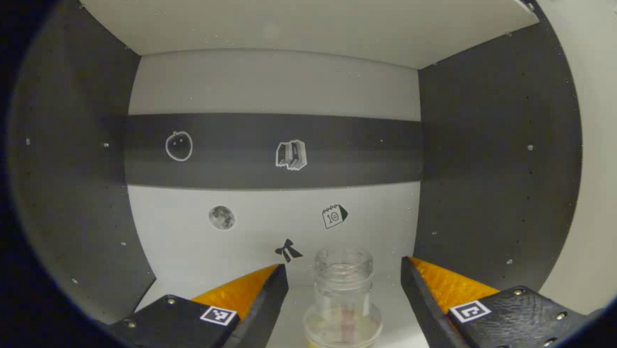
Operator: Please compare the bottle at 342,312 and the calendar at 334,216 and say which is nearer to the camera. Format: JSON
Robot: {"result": "bottle"}
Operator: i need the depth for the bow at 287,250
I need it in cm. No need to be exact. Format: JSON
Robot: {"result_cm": 34}
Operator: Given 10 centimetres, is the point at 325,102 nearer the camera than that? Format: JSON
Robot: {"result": false}
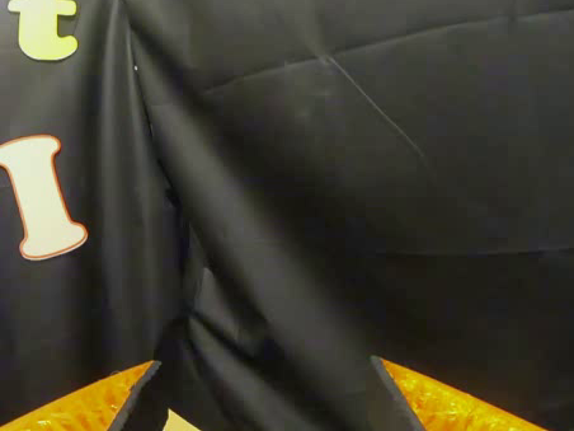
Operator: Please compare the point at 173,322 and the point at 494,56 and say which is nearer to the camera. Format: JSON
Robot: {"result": "point at 494,56"}
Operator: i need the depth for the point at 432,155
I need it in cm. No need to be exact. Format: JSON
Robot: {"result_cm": 55}
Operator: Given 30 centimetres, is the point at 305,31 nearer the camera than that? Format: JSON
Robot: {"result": false}
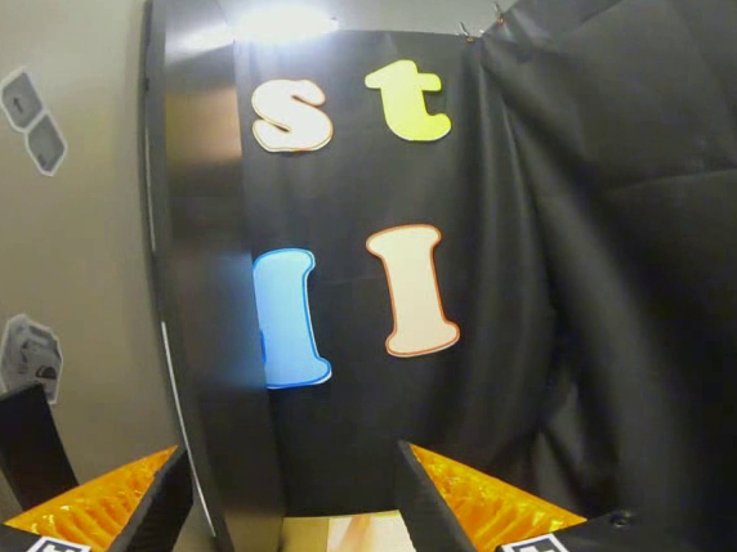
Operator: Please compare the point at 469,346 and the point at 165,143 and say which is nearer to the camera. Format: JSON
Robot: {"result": "point at 165,143"}
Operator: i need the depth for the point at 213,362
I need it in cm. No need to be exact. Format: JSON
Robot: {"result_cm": 34}
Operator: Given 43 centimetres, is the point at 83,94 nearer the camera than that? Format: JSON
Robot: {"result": true}
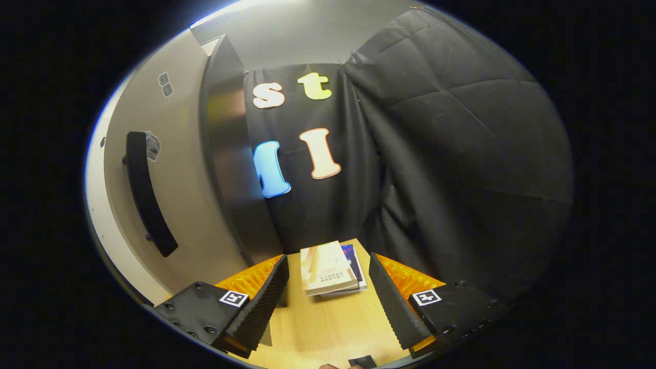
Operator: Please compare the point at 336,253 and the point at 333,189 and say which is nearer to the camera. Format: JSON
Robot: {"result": "point at 336,253"}
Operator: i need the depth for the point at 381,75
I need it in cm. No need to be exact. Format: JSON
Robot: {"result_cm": 59}
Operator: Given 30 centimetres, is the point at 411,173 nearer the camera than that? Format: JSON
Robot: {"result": false}
